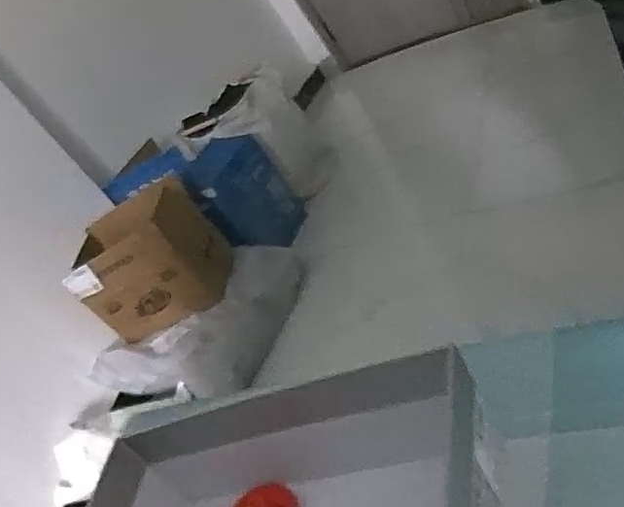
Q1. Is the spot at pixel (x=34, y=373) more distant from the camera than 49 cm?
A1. Yes.

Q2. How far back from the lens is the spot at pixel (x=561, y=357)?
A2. I'd say 25.6 cm.

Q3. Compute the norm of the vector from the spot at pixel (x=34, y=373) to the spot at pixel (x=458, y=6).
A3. 202.3 cm or so.

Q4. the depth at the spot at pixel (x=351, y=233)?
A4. About 137.5 cm from the camera.

